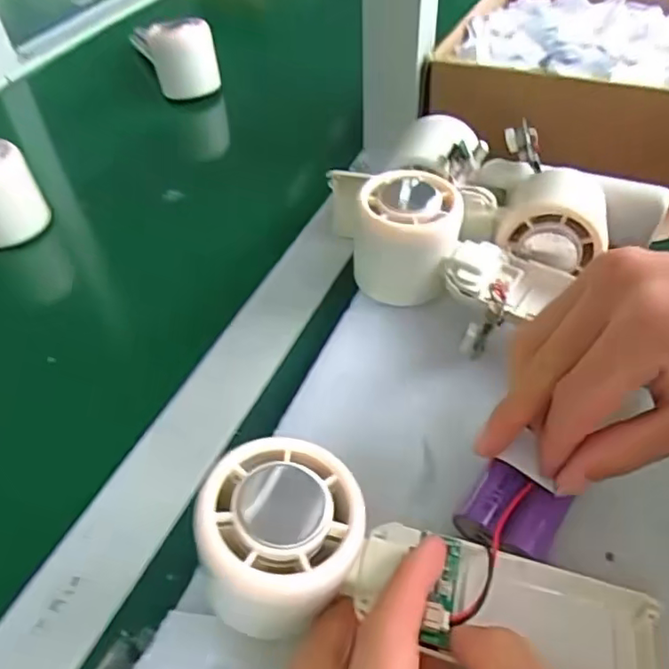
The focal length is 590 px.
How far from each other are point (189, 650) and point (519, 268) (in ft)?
0.792

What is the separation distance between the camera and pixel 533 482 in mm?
241

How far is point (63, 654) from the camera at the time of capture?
22.6 cm

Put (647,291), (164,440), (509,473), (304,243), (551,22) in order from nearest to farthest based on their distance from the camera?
(647,291), (509,473), (164,440), (304,243), (551,22)

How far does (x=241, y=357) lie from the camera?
0.328 meters

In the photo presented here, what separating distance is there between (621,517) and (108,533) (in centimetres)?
22.0

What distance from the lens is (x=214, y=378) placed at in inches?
12.57

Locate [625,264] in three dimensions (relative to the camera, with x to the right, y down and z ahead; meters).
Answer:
(0.097, -0.023, 0.203)

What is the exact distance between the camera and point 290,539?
202mm

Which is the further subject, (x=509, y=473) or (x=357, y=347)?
(x=357, y=347)

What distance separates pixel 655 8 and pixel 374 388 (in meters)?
0.419

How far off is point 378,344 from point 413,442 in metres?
0.061

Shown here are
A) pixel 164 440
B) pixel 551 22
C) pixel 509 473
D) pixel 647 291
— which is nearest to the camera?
pixel 647 291

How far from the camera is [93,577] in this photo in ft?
0.814

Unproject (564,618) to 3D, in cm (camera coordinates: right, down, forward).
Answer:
(8.3, 10.3, 21.4)

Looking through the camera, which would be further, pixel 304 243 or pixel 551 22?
pixel 551 22

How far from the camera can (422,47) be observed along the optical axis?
18.91 inches

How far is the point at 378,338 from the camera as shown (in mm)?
320

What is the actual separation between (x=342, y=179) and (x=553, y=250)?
0.439ft

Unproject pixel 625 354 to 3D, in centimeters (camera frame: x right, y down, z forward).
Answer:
(9.2, 0.6, 19.3)

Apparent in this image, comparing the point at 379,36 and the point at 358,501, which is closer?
the point at 358,501

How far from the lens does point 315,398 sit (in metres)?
0.293
